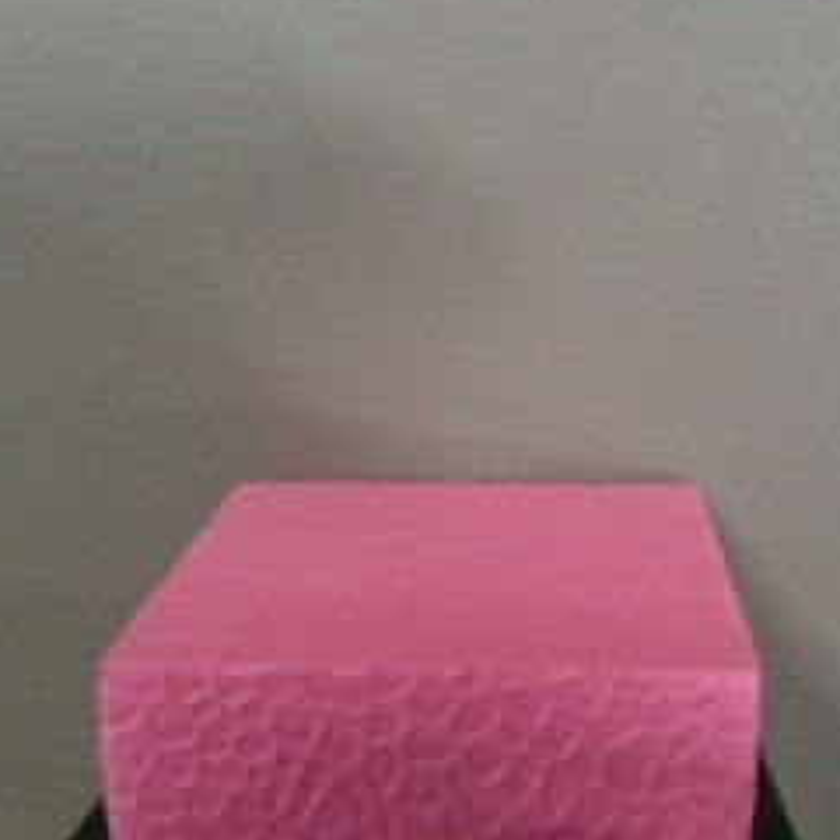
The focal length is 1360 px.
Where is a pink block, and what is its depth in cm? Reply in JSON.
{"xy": [432, 733], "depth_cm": 12.0}
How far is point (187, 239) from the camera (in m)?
0.170
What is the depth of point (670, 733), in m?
0.120
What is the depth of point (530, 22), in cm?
16.7
